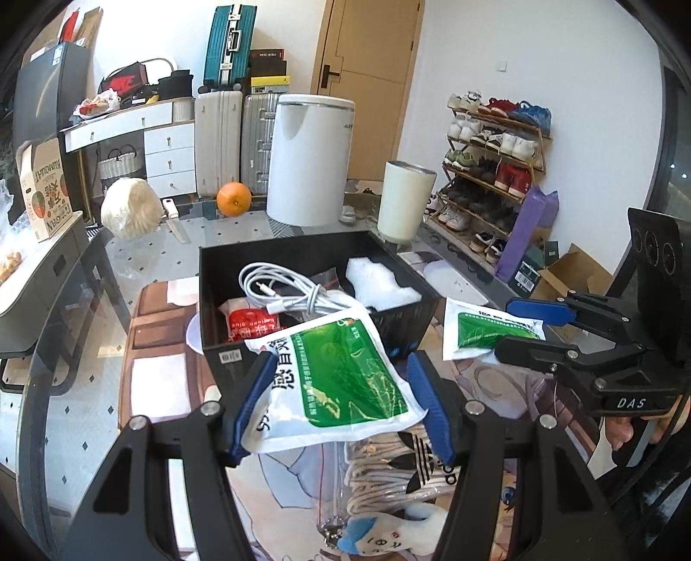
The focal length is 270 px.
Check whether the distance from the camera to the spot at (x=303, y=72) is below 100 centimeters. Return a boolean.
False
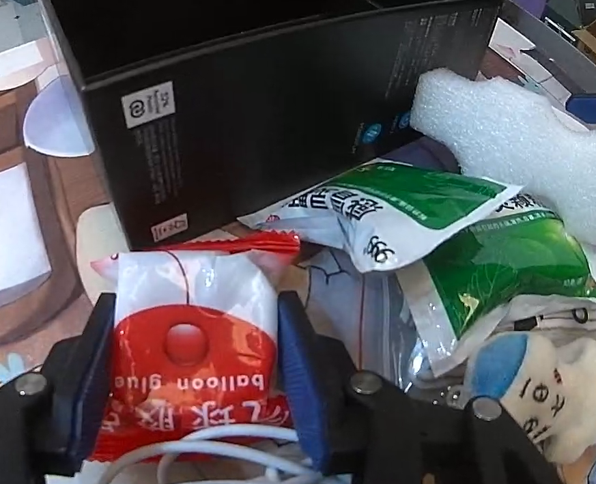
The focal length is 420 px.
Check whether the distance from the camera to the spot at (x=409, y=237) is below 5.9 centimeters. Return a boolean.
False
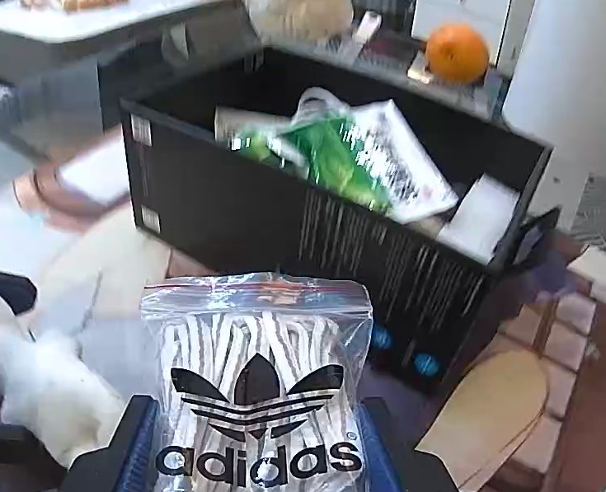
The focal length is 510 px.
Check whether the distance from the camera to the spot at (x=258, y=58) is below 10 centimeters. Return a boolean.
False
